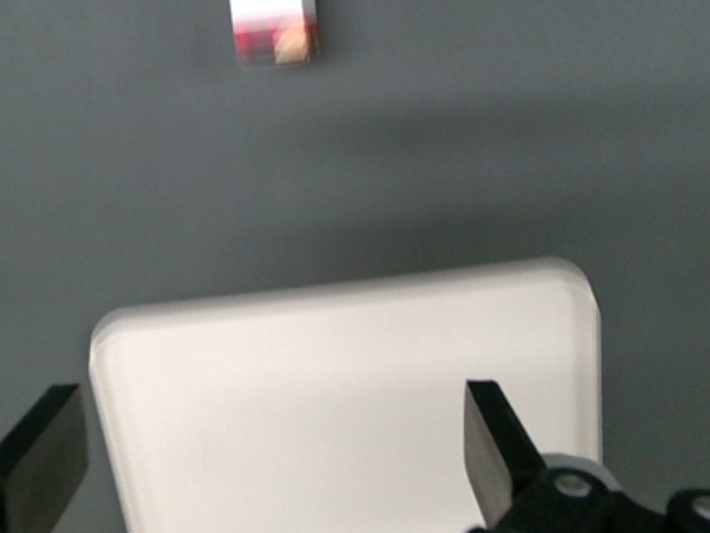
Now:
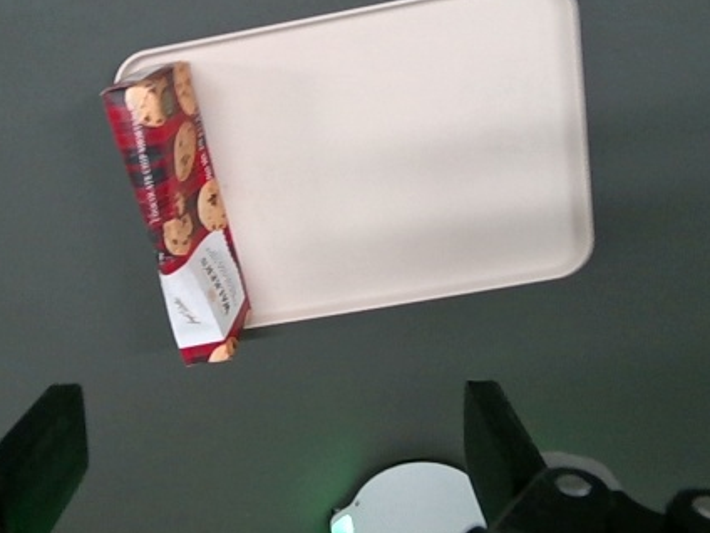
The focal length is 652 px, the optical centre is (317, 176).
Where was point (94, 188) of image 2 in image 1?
hidden
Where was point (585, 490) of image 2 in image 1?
on the gripper
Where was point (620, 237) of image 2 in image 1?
hidden
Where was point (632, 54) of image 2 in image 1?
[649, 335]
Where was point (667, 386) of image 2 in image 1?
out of view
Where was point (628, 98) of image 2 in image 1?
[644, 374]
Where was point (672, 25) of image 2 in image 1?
[692, 311]
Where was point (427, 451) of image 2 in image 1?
out of view
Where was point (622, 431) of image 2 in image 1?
out of view
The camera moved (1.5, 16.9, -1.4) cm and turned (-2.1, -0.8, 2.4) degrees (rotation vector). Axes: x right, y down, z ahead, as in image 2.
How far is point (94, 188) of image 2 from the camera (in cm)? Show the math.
Match in image 1: hidden, so can't triangulate
Depth ≈ 49.6 cm
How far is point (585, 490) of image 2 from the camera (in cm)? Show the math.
Match in image 1: it moves with the camera, so can't triangulate
Depth ≈ 10.1 cm
